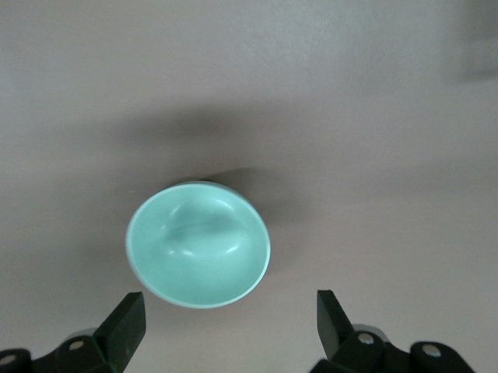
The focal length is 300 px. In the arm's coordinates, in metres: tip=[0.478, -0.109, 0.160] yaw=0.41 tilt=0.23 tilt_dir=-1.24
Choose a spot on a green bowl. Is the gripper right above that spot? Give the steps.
Green bowl: at (198, 240)
Going straight down, the gripper lands at: (240, 203)
Offset right in the picture ≈ -0.047 m
Offset up in the picture ≈ -0.050 m
Picture right, in the arm's axes = (cos(yaw), sin(yaw)) = (cos(0.41), sin(0.41)) = (0.917, 0.399)
Picture up, in the arm's axes = (-sin(yaw), cos(yaw)) = (-0.399, 0.917)
Move = offset right × picture right + offset up × picture up = -0.047 × (0.917, 0.399) + (-0.050) × (-0.399, 0.917) = (-0.023, -0.065) m
Target = tip + move = (0.478, -0.109) + (-0.023, -0.065) = (0.455, -0.174) m
Length of the move = √((-0.023)² + (-0.065)²) = 0.069 m
Lined up (within 0.02 m)? 0.069 ≥ 0.02, so no
